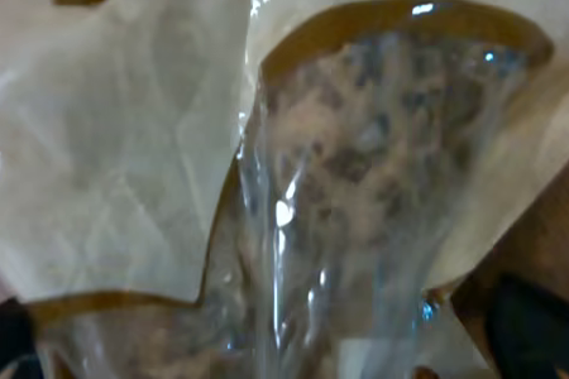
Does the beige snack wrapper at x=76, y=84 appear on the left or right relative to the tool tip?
Left.
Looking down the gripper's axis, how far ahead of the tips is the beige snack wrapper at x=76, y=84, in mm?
Roughly 31 mm.
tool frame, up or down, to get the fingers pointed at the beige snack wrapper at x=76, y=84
Up.
